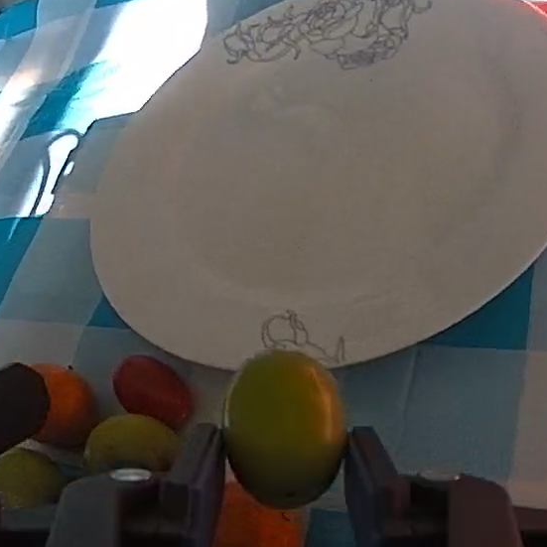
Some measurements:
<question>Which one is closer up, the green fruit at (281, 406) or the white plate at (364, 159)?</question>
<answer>The green fruit</answer>
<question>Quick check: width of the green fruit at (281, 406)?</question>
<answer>Roughly 2.3 cm</answer>
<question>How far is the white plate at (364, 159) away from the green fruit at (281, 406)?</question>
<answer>Roughly 15.9 cm</answer>
